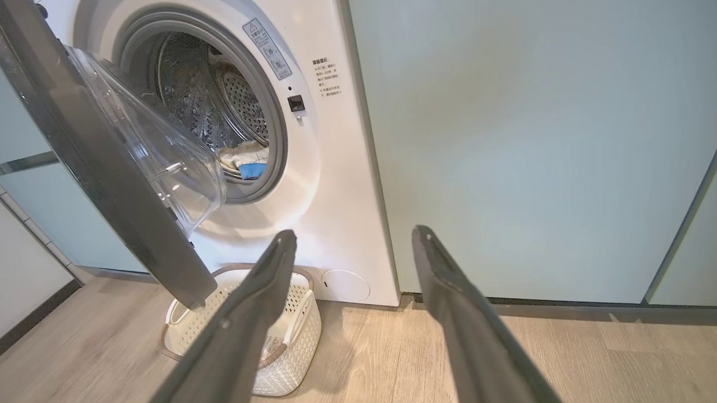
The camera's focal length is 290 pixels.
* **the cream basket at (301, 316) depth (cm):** 50.2
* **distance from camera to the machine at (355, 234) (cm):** 50.8
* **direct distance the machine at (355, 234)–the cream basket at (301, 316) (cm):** 17.5
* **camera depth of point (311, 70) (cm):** 35.5
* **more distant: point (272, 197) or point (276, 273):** point (272, 197)
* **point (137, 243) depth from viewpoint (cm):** 23.1
